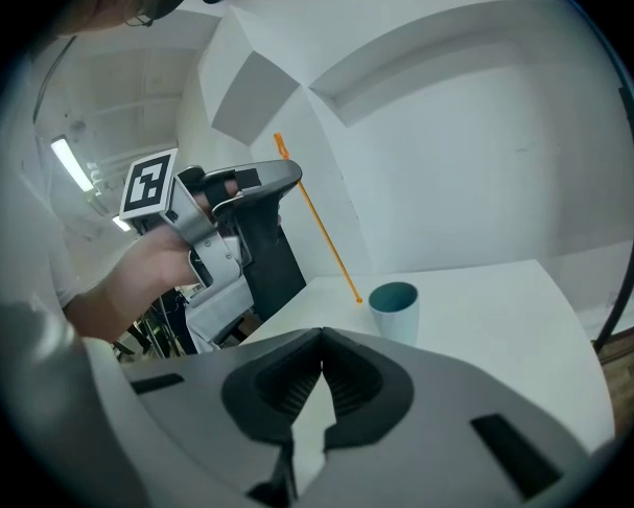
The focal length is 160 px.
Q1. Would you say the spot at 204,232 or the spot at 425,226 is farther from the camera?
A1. The spot at 425,226.

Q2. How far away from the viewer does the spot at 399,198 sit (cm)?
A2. 54.0 cm.

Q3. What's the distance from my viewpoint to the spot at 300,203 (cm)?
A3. 61.5 cm.

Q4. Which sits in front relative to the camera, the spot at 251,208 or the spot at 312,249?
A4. The spot at 251,208.

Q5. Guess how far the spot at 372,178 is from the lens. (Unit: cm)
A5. 57.0 cm.

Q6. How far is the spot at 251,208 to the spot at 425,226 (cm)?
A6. 60.3 cm.

